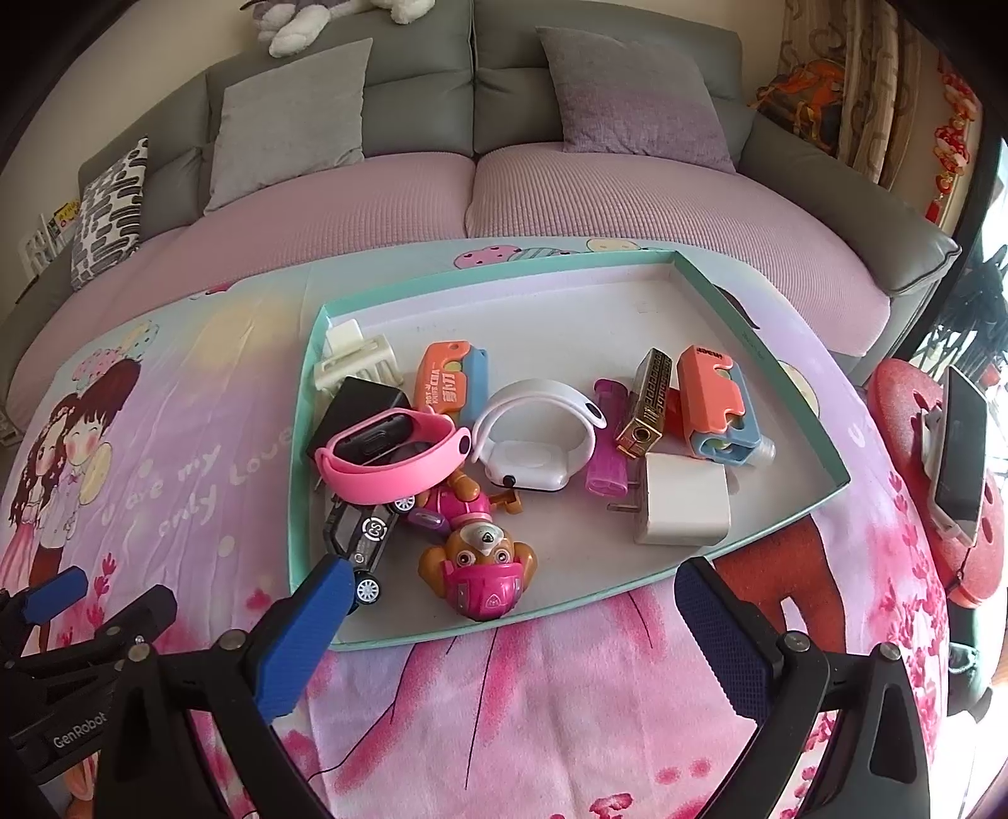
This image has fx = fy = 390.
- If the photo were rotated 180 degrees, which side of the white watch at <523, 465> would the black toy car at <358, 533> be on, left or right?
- Right
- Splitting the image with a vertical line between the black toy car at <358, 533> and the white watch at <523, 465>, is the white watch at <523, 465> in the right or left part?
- Right
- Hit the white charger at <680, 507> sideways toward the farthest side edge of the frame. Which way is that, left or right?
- Left
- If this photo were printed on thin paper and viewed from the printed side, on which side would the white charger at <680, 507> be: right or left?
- Right
